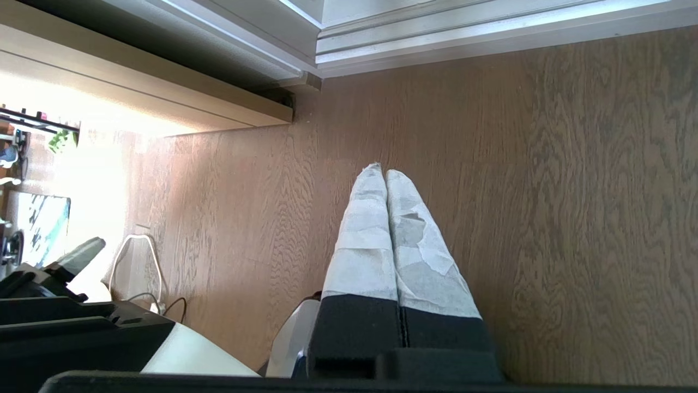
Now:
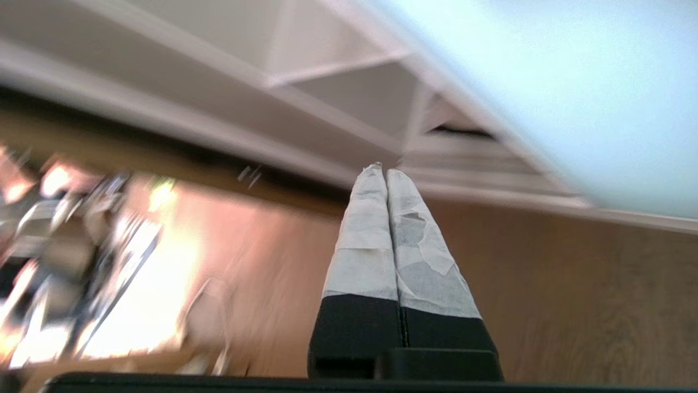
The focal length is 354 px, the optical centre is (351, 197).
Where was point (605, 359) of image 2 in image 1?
[535, 181]
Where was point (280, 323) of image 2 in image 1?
[215, 251]
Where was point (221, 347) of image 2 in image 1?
[156, 296]
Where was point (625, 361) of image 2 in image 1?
[553, 177]
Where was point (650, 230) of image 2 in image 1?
[567, 45]
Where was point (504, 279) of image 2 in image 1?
[435, 134]
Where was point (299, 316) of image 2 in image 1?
[234, 236]
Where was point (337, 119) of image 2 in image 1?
out of view
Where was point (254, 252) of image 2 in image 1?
[179, 186]
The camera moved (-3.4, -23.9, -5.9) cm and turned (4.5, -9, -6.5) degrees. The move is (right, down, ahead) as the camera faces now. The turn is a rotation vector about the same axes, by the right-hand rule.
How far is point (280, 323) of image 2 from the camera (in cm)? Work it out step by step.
Same point in image 1: (215, 251)
Lens distortion: small
With the camera's turn undone = (215, 251) rotated by (-4.5, 9, 6.5) degrees = (268, 264)
Disparity in y = 264 − 323 = -59 px
Pixels from centre = 264 − 197 = 67 px
Depth = (focal length × move down − pixels from centre × move ahead) ÷ disparity = (354 × (-23.9) − 67 × (-5.9)) ÷ (-59) = (-8460.6 − (-395.3)) ÷ (-59) = -8065.3 ÷ (-59) = 136.7 cm
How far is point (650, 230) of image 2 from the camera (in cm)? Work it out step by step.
Same point in image 1: (567, 45)
Lens distortion: small
With the camera's turn undone = (567, 45) rotated by (-4.5, 9, 6.5) degrees = (661, 91)
Disparity in y = 91 − 230 = -139 px
Pixels from centre = 91 − 197 = -106 px
Depth = (focal length × move down − pixels from centre × move ahead) ÷ disparity = (354 × (-23.9) − (-106) × (-5.9)) ÷ (-139) = (-8460.6 − 625.4) ÷ (-139) = -9086 ÷ (-139) = 65.4 cm
